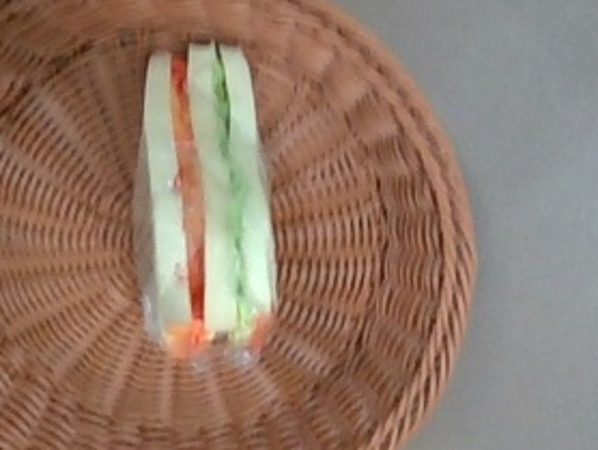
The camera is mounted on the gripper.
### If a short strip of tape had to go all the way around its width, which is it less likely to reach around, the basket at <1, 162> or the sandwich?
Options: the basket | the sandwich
the basket

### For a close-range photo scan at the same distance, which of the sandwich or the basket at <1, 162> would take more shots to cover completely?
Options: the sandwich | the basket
the basket

